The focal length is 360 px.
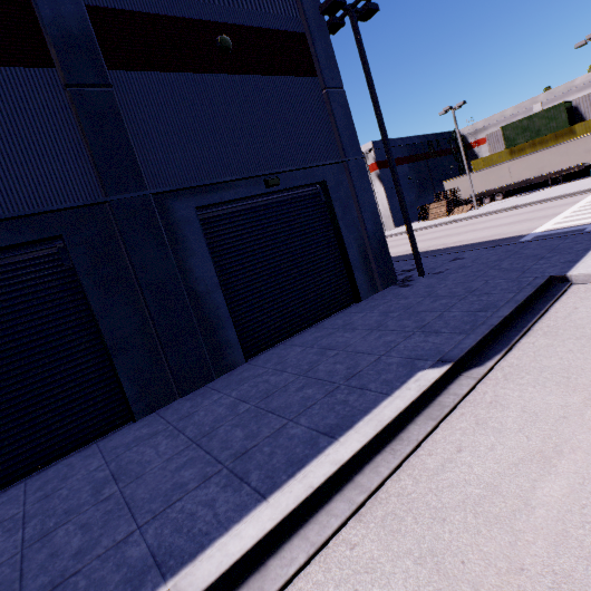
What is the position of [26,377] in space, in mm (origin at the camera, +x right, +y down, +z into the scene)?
(-5512, 1658, 7396)

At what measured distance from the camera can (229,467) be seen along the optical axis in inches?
208

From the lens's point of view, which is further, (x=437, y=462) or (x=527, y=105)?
(x=527, y=105)

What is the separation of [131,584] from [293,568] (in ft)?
5.60

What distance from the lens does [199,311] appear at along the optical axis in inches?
364

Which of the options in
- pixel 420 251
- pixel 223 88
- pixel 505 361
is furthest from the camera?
pixel 420 251

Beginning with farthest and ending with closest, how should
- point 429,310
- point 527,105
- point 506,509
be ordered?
point 527,105
point 429,310
point 506,509

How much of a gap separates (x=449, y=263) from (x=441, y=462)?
36.5 feet

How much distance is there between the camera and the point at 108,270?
8.04 m

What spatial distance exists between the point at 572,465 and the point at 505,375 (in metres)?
2.13

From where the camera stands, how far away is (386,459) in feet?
15.5

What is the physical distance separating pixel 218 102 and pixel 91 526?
9868 mm

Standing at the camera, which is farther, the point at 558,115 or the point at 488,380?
the point at 558,115

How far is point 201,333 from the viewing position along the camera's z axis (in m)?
9.27

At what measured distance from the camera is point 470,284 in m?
10.5

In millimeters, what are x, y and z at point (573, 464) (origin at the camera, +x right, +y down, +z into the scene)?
(2943, 1775, 3865)

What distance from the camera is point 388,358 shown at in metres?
7.23

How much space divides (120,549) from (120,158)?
7446 millimetres

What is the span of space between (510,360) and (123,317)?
7.93 meters

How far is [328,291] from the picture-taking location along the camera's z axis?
12.4 meters

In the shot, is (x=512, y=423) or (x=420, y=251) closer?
(x=512, y=423)

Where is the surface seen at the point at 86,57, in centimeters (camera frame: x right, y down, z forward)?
(-468, -534, 773)

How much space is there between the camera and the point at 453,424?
201 inches
